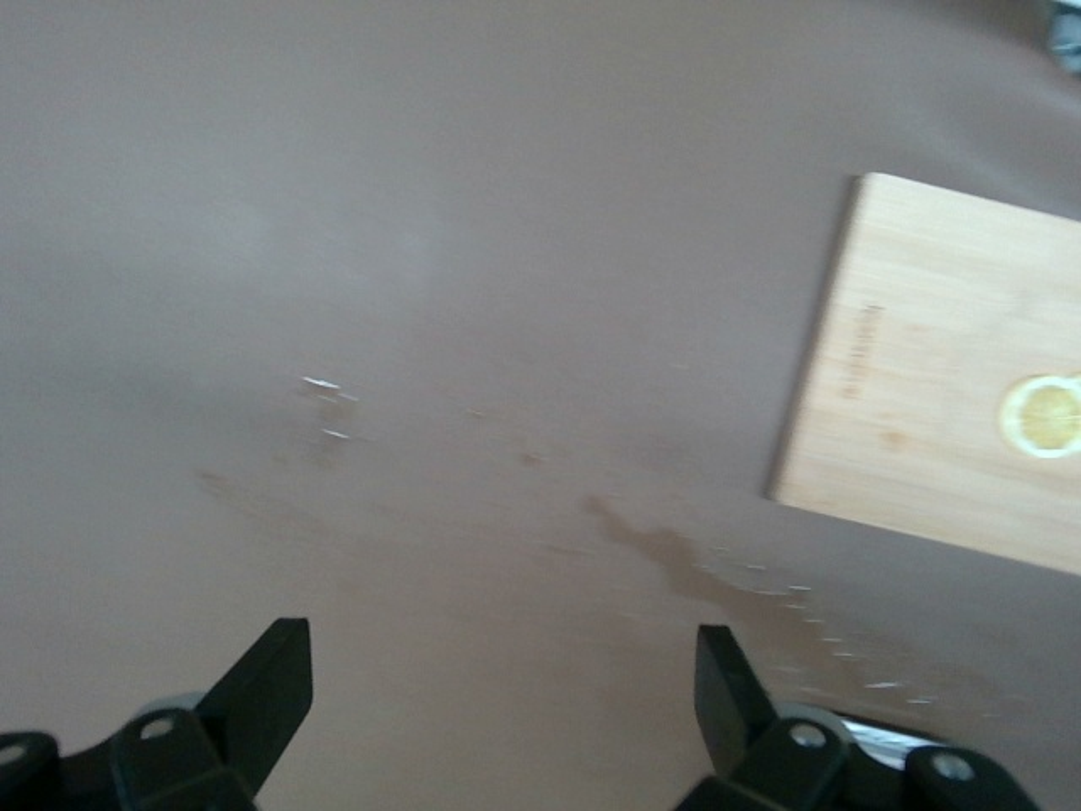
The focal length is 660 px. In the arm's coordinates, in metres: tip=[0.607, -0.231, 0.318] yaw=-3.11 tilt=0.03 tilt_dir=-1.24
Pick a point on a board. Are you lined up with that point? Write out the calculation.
Board: at (946, 406)
Spot straight below the gripper: (536, 470)
Error right in the picture: about 0.297 m
Error up in the picture: about 0.043 m
Picture right, in the arm's axes = (cos(yaw), sin(yaw)) = (cos(-3.11), sin(-3.11)) = (-1.000, -0.032)
Picture up, in the arm's axes = (-sin(yaw), cos(yaw)) = (0.032, -1.000)
Move = error right * picture right + error up * picture up = 0.297 * (-1.000, -0.032) + 0.043 * (0.032, -1.000) = (-0.296, -0.053) m
Goal = tip + move = (0.607, -0.231) + (-0.296, -0.053) = (0.311, -0.284) m
Length of the move = sqrt((-0.296)^2 + (-0.053)^2) = 0.301 m
Lined up (within 0.02 m)? 0.301 >= 0.02, so no
